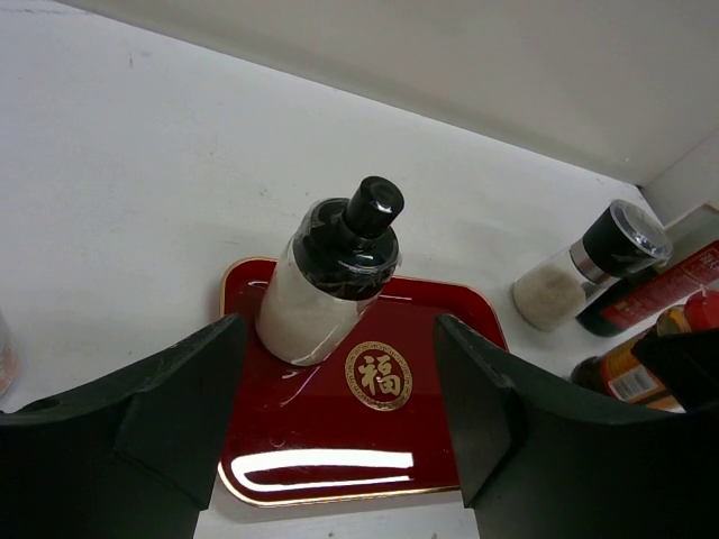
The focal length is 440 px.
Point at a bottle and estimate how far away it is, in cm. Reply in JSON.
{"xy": [335, 264], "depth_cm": 22.8}
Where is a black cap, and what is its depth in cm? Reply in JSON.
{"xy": [375, 204], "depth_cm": 21.6}
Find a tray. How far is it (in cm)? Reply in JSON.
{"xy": [312, 438], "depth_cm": 28.3}
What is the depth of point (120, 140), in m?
0.359
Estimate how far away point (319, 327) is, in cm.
26.7
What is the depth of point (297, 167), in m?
0.430
